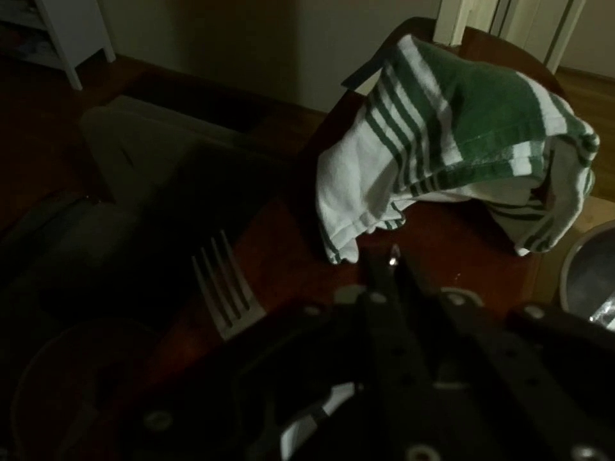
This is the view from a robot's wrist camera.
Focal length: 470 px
Point (104, 251) is at a depth of 3.8ft.
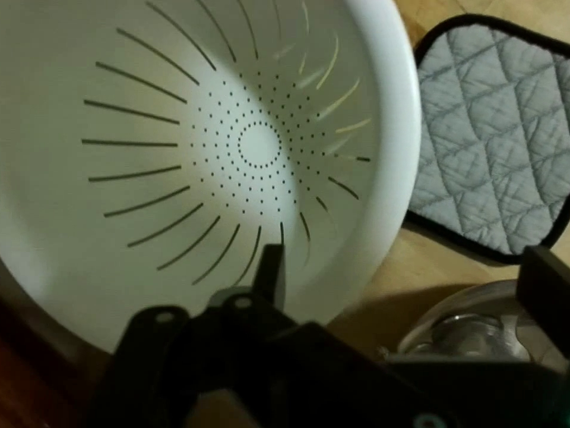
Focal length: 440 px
Point (69, 285) is at a depth of 1.0ft.
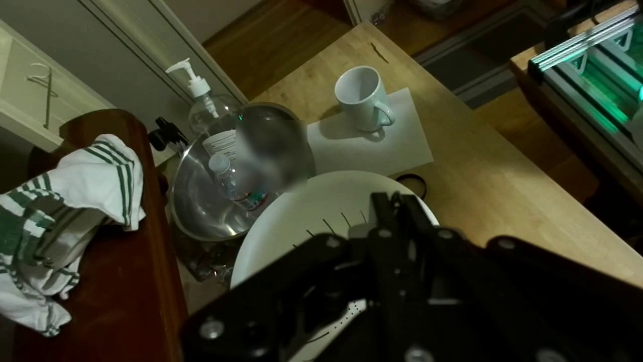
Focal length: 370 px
Point (95, 16) is at a depth of 5.5ft.
